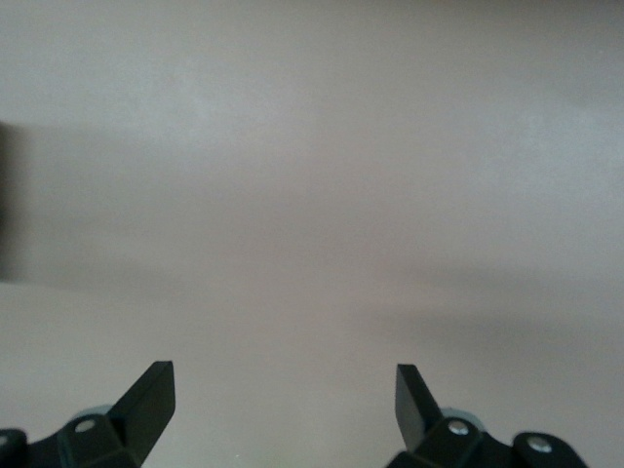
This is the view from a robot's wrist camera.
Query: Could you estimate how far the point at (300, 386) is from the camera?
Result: 0.615m
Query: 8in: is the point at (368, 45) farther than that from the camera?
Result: yes
